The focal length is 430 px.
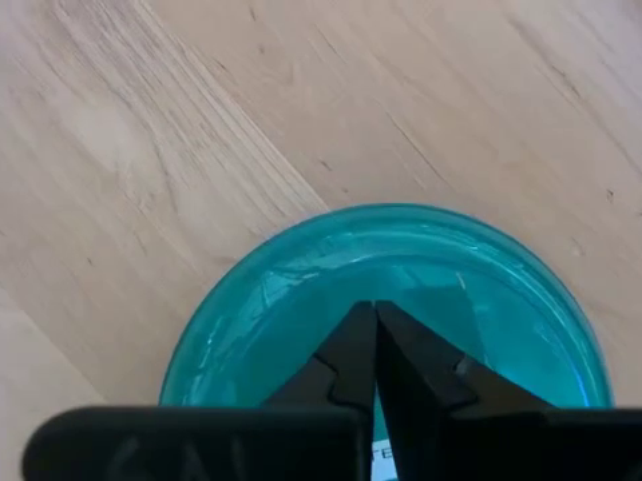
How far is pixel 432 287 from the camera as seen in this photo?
0.450 feet

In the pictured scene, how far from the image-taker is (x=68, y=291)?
0.134 m

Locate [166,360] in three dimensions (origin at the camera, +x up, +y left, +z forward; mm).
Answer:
(-37, 48, 135)

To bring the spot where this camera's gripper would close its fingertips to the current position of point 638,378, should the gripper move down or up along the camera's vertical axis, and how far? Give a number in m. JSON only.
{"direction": "down", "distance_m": 0.028}

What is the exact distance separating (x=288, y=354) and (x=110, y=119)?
0.303 feet

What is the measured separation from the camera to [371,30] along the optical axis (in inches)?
5.72

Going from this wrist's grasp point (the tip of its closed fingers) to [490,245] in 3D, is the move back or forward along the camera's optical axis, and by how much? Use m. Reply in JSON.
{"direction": "forward", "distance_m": 0.031}

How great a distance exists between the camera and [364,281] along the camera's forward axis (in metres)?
0.136

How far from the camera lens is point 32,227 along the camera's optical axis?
0.441 ft

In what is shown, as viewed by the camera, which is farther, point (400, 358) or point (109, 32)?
point (109, 32)

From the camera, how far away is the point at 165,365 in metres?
0.135

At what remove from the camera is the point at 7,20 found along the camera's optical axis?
0.138 m

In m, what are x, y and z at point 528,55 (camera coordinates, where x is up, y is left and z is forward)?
(0.064, -0.072, 0.148)

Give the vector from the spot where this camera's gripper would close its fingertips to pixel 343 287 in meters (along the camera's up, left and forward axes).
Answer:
(0.005, 0.006, 0.027)

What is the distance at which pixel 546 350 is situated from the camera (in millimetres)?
139

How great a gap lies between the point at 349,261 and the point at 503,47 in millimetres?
92

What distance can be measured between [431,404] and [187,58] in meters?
0.128

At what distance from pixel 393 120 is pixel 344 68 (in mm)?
24

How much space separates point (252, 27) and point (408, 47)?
5.2cm

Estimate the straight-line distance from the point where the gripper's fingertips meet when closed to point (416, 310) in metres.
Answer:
0.033

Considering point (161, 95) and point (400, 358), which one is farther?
point (161, 95)

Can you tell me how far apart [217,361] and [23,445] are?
63 mm

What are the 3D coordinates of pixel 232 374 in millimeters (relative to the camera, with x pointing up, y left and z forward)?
(-41, 27, 133)

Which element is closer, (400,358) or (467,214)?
(400,358)

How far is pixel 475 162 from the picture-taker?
14.5cm
